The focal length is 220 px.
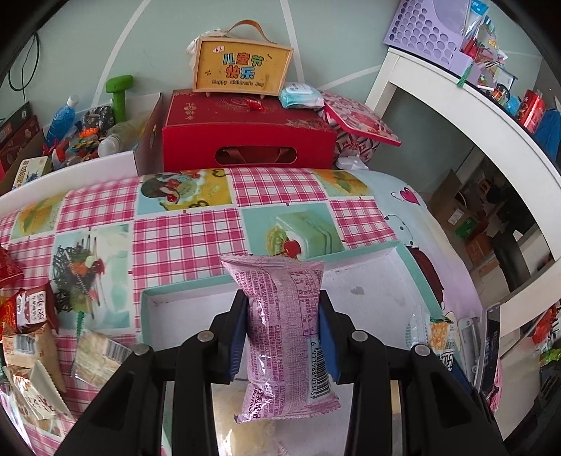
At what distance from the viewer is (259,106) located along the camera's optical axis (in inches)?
14.35

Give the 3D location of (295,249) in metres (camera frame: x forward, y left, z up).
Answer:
(0.244, -0.017, -0.009)

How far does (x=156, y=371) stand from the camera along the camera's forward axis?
0.197 ft

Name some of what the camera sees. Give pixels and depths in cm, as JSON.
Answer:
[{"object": "checked tablecloth", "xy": [182, 245], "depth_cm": 20.9}]

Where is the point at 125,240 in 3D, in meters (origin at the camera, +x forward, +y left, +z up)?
(0.191, 0.167, 0.001)

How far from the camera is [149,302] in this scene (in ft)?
0.509

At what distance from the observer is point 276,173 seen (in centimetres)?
30.3

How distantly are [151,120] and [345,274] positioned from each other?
1.396 ft

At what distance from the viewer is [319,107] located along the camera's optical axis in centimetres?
43.0

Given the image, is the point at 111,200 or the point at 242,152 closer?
the point at 111,200

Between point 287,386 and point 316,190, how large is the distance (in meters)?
0.255

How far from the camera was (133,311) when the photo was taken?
0.162m

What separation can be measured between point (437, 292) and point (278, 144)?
1.186 ft

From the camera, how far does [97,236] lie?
0.180 meters

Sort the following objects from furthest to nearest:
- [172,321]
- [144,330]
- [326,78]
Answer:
1. [326,78]
2. [172,321]
3. [144,330]

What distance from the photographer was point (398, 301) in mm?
227

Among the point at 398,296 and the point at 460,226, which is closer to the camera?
the point at 398,296

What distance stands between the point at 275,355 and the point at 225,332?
0.103 ft
